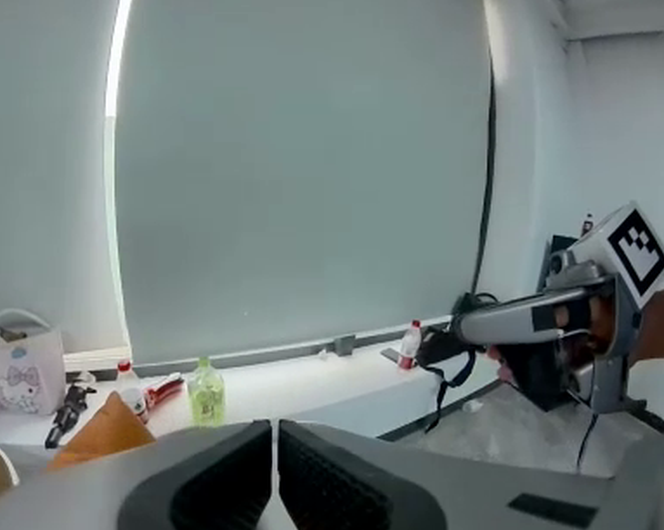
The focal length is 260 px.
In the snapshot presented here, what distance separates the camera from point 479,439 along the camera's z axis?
3.664 ft

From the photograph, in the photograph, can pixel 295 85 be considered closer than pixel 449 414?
Yes

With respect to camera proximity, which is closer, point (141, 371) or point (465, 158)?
point (141, 371)

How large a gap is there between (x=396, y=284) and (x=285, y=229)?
56.6cm

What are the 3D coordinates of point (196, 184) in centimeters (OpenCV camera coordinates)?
(-35.9, -22.9, 64.5)

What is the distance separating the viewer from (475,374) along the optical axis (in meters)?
1.315

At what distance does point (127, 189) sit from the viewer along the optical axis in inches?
21.45

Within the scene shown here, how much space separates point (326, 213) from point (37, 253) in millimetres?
916

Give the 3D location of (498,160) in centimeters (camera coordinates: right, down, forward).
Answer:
(93.8, -58.7, 137.3)

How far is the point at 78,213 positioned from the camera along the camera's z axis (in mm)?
525

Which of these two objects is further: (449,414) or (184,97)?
(449,414)

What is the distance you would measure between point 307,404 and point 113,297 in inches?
28.04

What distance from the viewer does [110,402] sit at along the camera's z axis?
33.4 centimetres

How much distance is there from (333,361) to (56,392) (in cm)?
100.7

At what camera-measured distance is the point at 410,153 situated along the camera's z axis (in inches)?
40.75

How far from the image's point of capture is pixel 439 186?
116.8 centimetres

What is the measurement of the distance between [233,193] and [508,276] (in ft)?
4.723

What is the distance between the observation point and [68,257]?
52.6cm

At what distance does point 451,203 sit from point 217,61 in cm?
110.8

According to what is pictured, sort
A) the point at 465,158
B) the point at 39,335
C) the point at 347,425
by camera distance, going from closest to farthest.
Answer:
the point at 39,335
the point at 347,425
the point at 465,158

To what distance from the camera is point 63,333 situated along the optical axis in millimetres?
542

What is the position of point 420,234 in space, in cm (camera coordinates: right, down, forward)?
(38.5, -13.3, 115.6)

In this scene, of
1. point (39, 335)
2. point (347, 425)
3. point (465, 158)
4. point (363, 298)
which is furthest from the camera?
point (465, 158)
